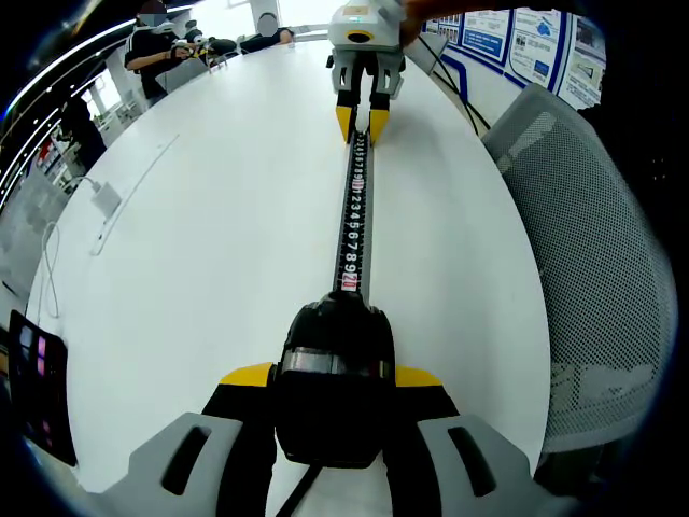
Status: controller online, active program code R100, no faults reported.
Operator: Are the camera and point (507,257) separated by more than 10cm? (Y/N)
Robot: Y
Operator: Please identify which of the dark blade @ (353,210) and point (423,123) is nearest the camera.
Robot: The dark blade @ (353,210) is nearer.
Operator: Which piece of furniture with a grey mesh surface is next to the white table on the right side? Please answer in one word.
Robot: Chair
Operator: How far from the camera would you say point (281,199) is (cm)?
Robot: That's 23cm.
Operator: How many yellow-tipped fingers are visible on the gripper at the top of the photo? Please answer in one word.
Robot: Two
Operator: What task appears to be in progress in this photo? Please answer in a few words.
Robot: Extending a tape measure with two grippers
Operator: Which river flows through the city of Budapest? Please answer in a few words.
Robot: The Danube River
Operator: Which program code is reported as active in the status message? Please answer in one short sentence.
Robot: The active program code is R100.
